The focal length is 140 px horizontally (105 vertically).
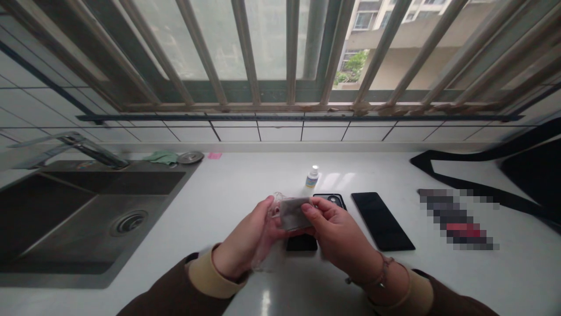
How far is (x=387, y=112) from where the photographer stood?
42.1 centimetres

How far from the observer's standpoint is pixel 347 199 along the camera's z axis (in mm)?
375

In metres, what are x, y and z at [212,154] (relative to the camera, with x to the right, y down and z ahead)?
(-0.280, -0.019, 0.543)

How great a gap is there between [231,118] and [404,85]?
1.630 ft

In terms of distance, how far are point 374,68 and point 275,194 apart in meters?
0.456

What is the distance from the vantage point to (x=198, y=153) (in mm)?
526

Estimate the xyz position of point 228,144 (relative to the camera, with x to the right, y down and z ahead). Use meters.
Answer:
(-0.211, -0.070, 0.524)

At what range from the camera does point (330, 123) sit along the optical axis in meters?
0.459

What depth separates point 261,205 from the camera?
0.795ft

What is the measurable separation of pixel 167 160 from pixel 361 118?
68.1 centimetres

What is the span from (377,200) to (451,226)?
0.544ft

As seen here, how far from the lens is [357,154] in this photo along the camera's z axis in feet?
1.673

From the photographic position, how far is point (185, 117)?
44.0 centimetres

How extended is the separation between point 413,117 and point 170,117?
0.762 m

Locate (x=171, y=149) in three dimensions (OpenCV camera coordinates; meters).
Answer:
(-0.429, -0.048, 0.531)

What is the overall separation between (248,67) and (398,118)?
473 mm

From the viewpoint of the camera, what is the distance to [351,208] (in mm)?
356

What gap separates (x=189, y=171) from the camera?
46.6 cm
